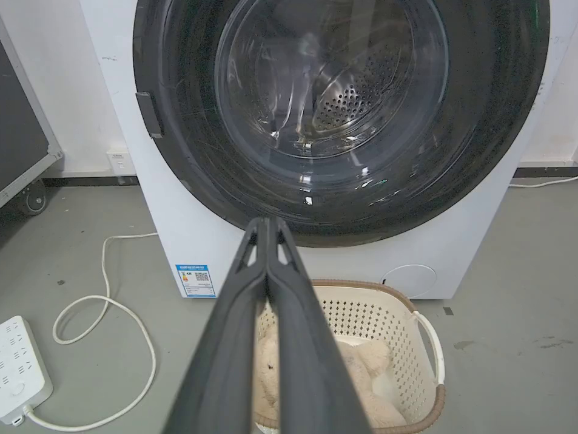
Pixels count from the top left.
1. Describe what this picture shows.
A dark gripper reaches toward a white front-loading washing machine with a closed round door, with a cream basket holding soft beige items in front of it and a white power strip with a cord on the grey floor to the left.
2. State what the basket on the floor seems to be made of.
It seems to be made of perforated plastic.
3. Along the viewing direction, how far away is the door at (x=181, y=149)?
approx. 16.4 in
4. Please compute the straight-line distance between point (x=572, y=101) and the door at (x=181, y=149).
approx. 46.9 in
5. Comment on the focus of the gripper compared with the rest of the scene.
The lower part of the gripper looks blurry, while the scene behind it is fairly clear.
